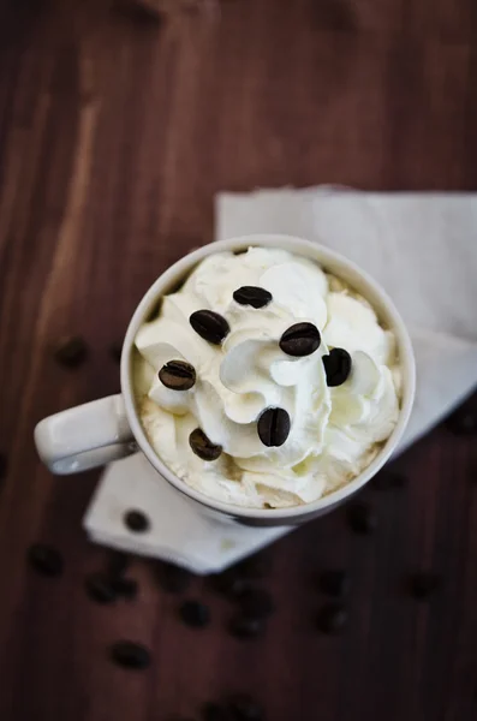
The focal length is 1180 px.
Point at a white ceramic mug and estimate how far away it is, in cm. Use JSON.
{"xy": [125, 427], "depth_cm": 33.1}
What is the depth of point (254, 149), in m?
0.431
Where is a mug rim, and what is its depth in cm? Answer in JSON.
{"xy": [312, 255], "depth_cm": 35.0}
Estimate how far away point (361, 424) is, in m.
0.333
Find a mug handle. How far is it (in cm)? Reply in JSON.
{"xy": [85, 436], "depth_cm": 32.7}
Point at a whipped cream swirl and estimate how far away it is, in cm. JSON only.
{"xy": [268, 382], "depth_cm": 32.3}
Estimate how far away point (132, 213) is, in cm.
42.8
